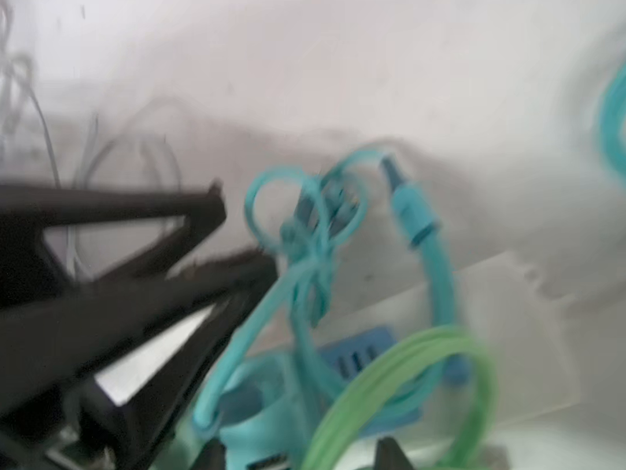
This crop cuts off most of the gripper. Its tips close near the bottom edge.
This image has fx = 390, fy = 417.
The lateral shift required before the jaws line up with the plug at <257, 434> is 1.2 centimeters to the left.
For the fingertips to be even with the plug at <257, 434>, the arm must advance 1.7 centimeters.
